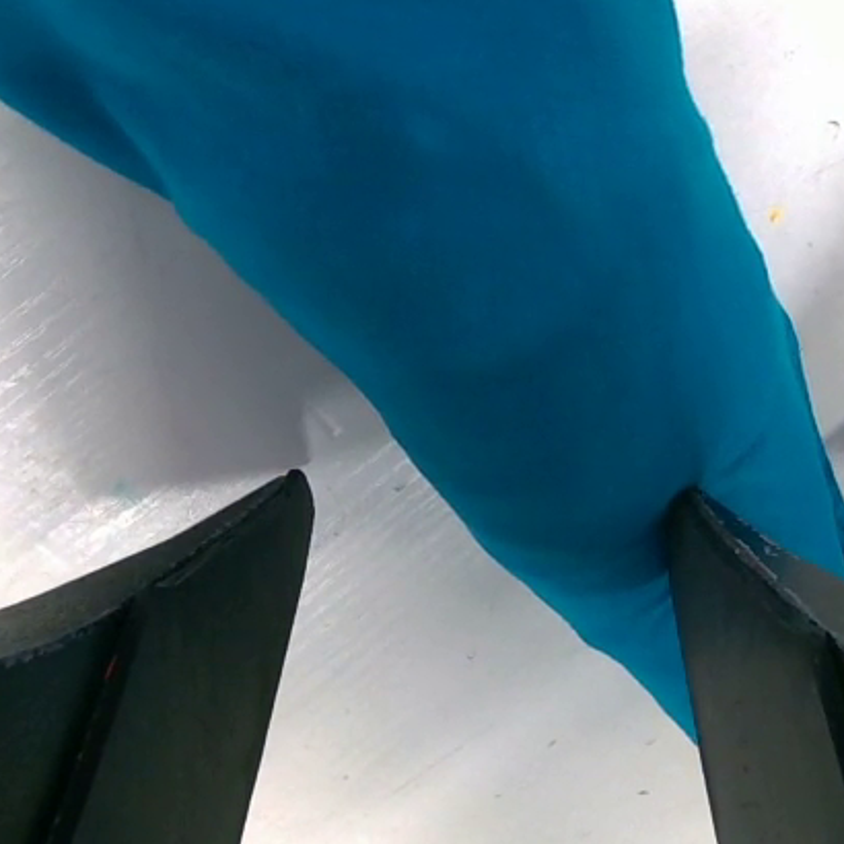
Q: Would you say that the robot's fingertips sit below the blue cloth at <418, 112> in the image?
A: Yes.
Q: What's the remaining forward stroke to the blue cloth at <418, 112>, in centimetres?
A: 1.9
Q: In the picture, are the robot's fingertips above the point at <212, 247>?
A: No.
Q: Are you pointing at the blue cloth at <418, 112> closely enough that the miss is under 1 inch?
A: No.
